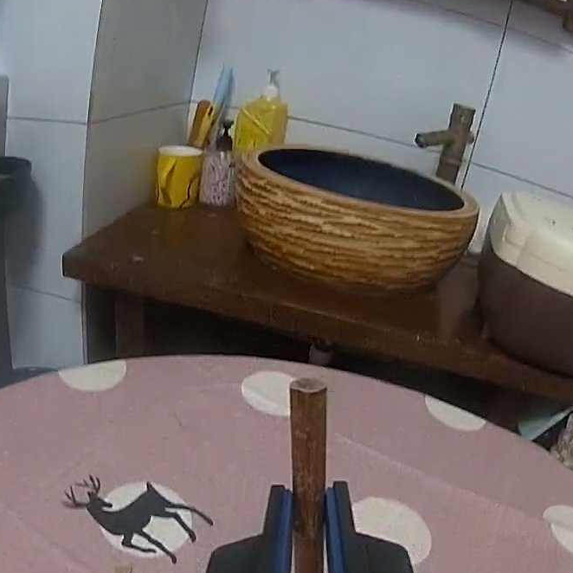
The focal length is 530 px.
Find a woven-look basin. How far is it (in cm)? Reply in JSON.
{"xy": [358, 223], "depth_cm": 66.3}
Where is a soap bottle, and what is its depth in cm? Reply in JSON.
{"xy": [260, 120], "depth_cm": 95.0}
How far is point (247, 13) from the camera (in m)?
0.902
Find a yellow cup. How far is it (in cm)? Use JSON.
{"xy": [178, 177], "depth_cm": 92.6}
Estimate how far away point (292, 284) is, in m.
0.753
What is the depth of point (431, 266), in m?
0.736
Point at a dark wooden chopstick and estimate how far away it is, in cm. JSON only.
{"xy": [309, 439], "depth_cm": 11.9}
